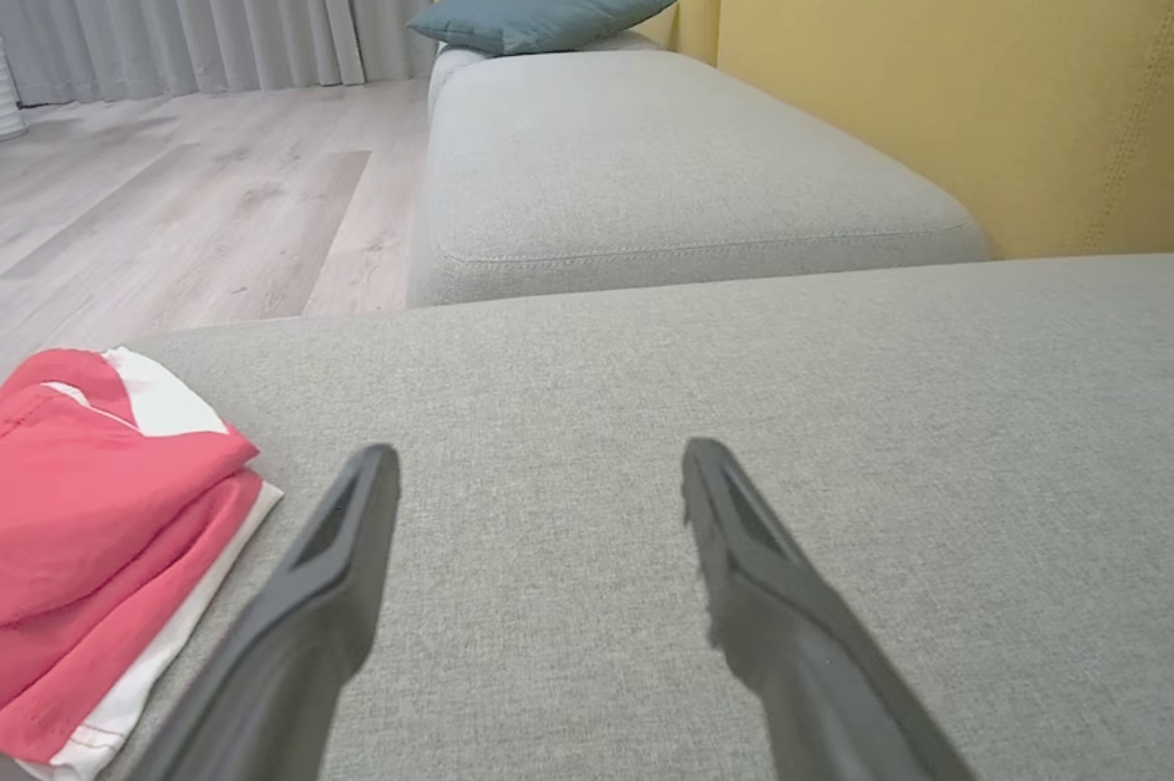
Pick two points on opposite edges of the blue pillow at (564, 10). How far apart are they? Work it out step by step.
Physical size ≈ 65.8 cm
Opposite edges: (408, 22), (676, 2)
Size in pixels = √((676 − 408)² + (22 − 2)²) = 269 px
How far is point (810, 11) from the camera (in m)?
1.093
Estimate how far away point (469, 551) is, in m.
0.274
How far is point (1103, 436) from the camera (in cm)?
30.4
